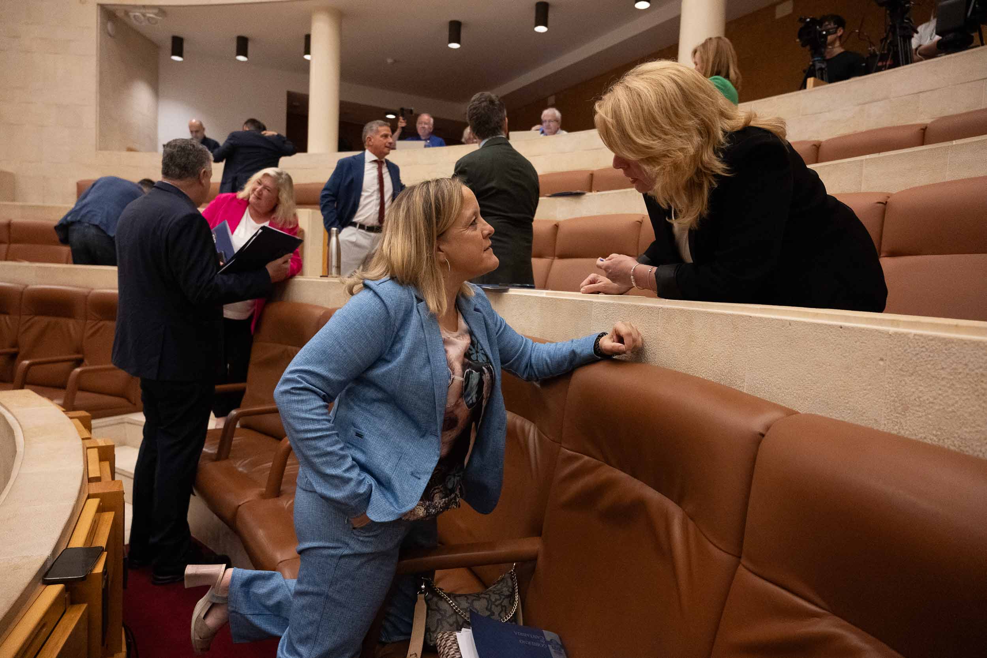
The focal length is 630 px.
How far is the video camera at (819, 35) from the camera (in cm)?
457.0
